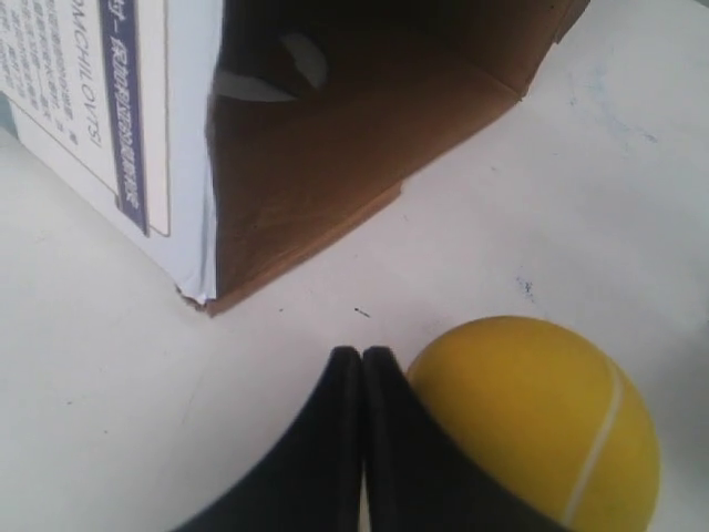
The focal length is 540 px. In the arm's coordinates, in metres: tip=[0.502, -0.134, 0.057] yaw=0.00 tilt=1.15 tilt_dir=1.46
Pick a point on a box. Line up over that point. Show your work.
Box: pixel (235, 132)
Where the gripper would land: (329, 445)
Offset right in the image ≈ -0.043 m
Offset up in the image ≈ 0.122 m
Image right, in the arm's axes = (cos(yaw), sin(yaw)) = (cos(0.00), sin(0.00)) = (1.000, 0.000)
Image up, in the arm's axes = (-sin(yaw), cos(yaw)) = (0.000, 1.000)
Move = offset right × image right + offset up × image up = -0.043 × (1.000, 0.000) + 0.122 × (0.000, 1.000) = (-0.043, 0.122) m
New position = tip + move = (0.502, -0.134) + (-0.043, 0.122) = (0.459, -0.012) m
Distance to move = √((-0.043)² + 0.122²) = 0.129 m
Lined up before moving (within 0.02 m)? 0.129 ≥ 0.02, so no
